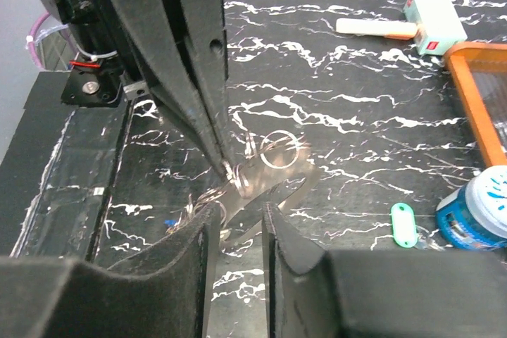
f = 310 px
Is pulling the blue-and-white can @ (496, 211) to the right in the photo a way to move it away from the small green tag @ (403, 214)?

yes

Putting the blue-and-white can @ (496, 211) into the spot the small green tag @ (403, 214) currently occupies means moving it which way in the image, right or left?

left

